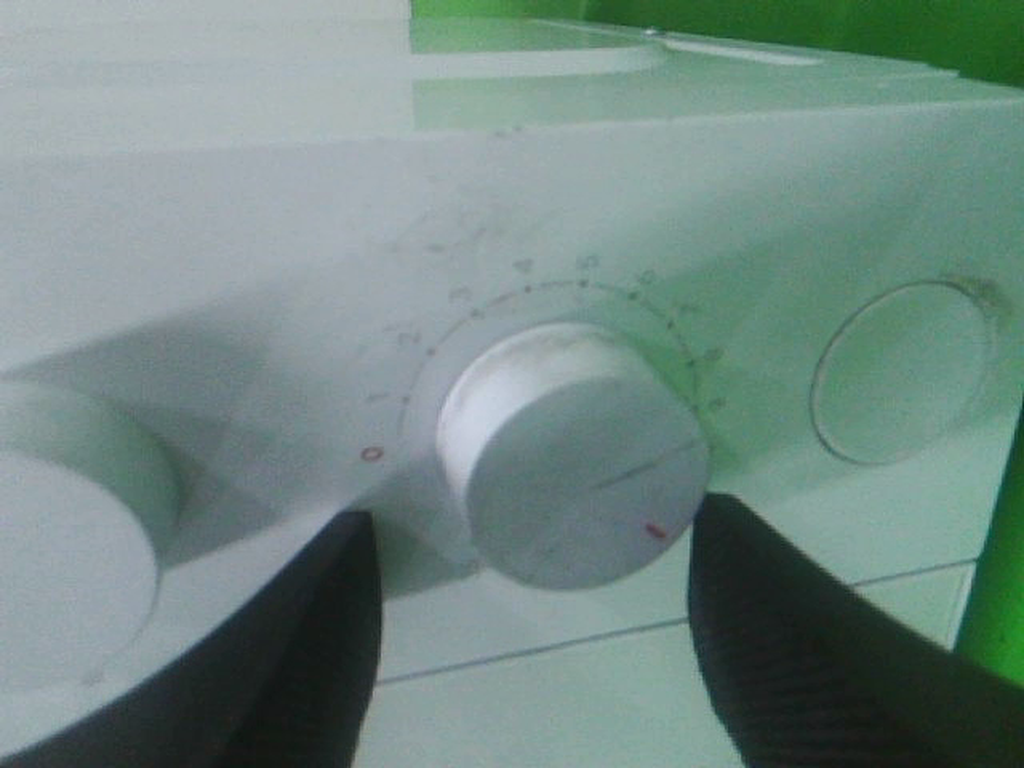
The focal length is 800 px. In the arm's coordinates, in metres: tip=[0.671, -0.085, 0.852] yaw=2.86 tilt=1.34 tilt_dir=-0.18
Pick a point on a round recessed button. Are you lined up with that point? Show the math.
Round recessed button: at (904, 373)
Spot straight below the gripper: (515, 563)
Gap right in the image ≈ -0.010 m (measured in the arm's xy plane; from this camera angle, the point appears right of the landing spot)
Gap up in the image ≈ 0.020 m
Image right, in the arm's axes = (cos(yaw), sin(yaw)) = (cos(2.86), sin(2.86)) = (-0.961, 0.278)
Image up, in the arm's axes = (-sin(yaw), cos(yaw)) = (-0.278, -0.961)
Move = gap right * image right + gap up * image up = -0.010 * (-0.961, 0.278) + 0.020 * (-0.278, -0.961) = (0.004, -0.022) m
Target = tip + move = (0.671, -0.085) + (0.004, -0.022) = (0.675, -0.107) m
Distance to move = sqrt(0.004^2 + (-0.022)^2) = 0.022 m
Lined up (within 0.02 m)? 0.022 >= 0.02, so no
